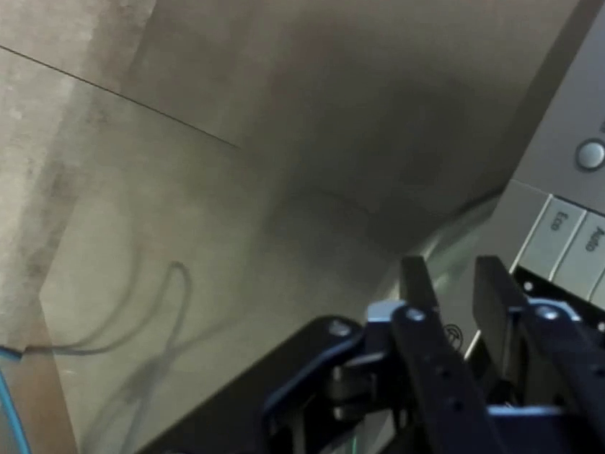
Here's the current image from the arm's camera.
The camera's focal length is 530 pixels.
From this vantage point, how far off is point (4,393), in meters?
0.497 meters
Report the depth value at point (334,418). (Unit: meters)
0.122 meters
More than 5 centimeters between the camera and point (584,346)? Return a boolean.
True
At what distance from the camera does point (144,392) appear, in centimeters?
44.9 centimeters
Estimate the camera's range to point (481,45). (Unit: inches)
10.2 inches
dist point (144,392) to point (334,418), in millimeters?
365 millimeters
